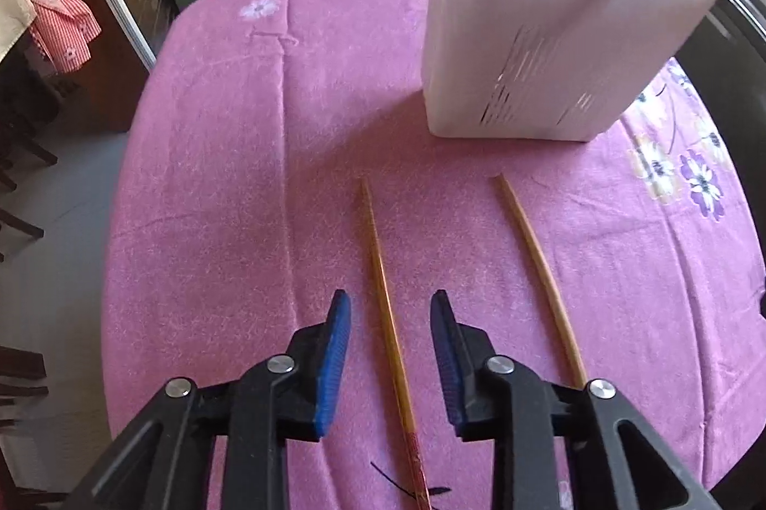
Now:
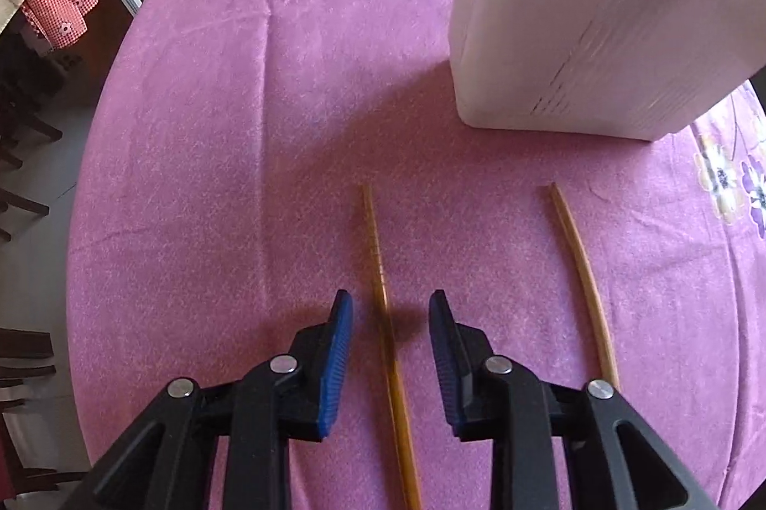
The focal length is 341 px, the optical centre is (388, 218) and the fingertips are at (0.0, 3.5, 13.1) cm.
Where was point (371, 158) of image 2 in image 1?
[366, 160]
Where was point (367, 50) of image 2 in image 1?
[361, 83]
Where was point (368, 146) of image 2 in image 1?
[364, 151]
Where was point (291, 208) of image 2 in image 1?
[309, 194]
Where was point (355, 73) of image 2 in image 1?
[352, 100]
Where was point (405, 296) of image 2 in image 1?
[393, 254]
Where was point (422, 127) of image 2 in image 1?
[403, 137]
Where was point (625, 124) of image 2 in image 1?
[558, 128]
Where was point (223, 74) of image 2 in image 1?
[248, 100]
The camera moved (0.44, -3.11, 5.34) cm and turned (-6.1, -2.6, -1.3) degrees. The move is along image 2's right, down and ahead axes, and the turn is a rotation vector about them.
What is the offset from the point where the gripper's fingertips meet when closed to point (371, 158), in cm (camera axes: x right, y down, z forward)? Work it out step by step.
In image 1: (366, 160)
Lens distortion: small
Without the rotation = (366, 160) rotated by (6.1, 2.6, 1.3) degrees = (383, 122)
Shift in y = 122 - 158 = -36 px
Pixels from centre = 122 - 218 = -96 px
Depth = (focal length * move down - pixels from centre * move ahead) / shift = (341 * (-3.11) - (-96) * 5.34) / (-36) = (-1060.51 - (-512.64)) / (-36) = -547.87 / (-36) = 15.2 cm
Right of the camera = (x - centre x) * depth / focal length = (371 - 388) * 15.2 / 341 = -0.8 cm
Down from the camera = (y - centre y) * depth / focal length = (158 - 218) * 15.2 / 341 = -2.7 cm
Offset = (right, down, depth) - fingertips = (-0.8, -2.7, 15.2) - (0.0, 3.5, 13.1) = (-0.8, -6.2, 2.1) cm
If I closed now, would that point be between the fingertips? no
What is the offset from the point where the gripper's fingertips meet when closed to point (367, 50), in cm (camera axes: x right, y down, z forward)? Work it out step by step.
In image 1: (361, 83)
Lens distortion: large, but it has little effect on this depth
Without the rotation = (361, 83) rotated by (6.1, 2.6, 1.3) degrees = (379, 39)
Shift in x = 379 - 367 = 12 px
Pixels from centre = 379 - 388 = -9 px
Depth = (focal length * move right - pixels from centre * move ahead) / shift = (341 * 0.44 - (-9) * 5.34) / 12 = (150.04 - (-48.06)) / 12 = 198.1 / 12 = 16.5 cm
Right of the camera ≈ -1.1 cm
Down from the camera ≈ -8.9 cm
Offset = (right, down, depth) - fingertips = (-1.1, -8.9, 16.5) - (0.0, 3.5, 13.1) = (-1.1, -12.4, 3.4) cm
If I closed now, would that point be between the fingertips? no
